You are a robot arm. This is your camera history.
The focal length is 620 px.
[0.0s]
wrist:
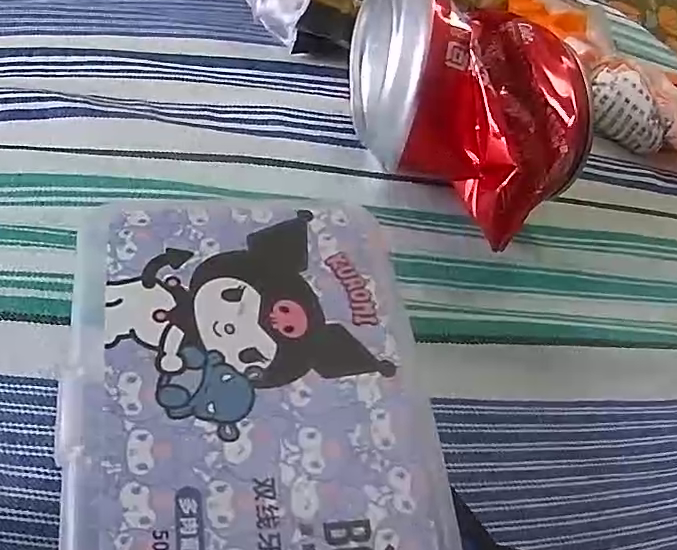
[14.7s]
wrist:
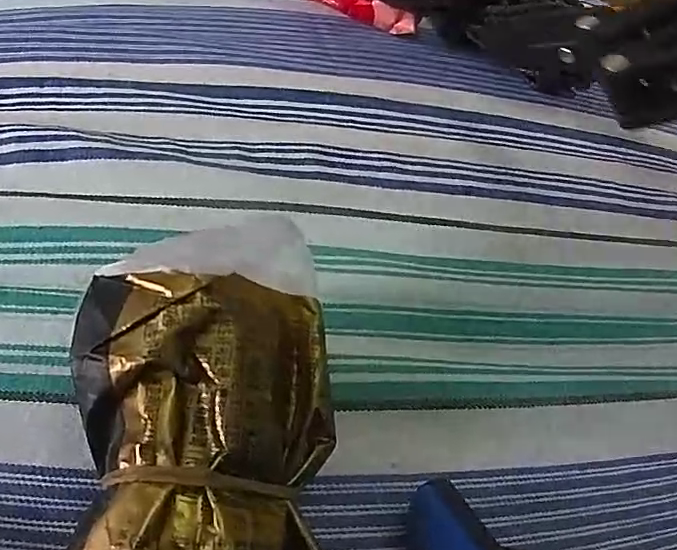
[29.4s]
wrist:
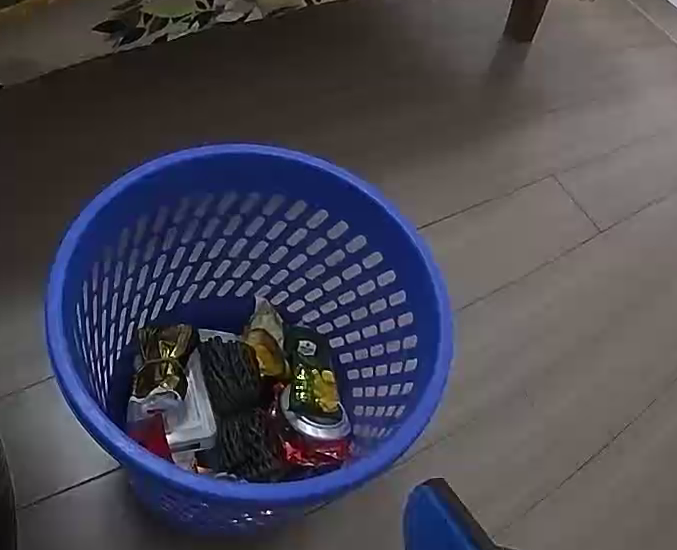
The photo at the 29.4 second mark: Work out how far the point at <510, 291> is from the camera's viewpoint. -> 29.4 inches
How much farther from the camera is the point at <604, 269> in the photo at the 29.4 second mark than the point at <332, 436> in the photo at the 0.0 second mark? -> 28.6 inches
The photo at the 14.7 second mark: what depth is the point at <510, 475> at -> 5.1 inches
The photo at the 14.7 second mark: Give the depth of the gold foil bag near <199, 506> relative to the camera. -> 3.3 inches
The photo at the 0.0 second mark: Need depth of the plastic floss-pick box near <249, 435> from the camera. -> 3.4 inches
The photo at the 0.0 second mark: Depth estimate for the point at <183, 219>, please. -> 4.3 inches
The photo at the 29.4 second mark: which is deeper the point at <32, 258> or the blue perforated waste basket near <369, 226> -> The point at <32, 258>
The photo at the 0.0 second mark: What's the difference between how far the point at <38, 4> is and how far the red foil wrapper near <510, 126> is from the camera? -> 2.8 inches
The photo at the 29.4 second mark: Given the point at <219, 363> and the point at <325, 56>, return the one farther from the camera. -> The point at <325, 56>
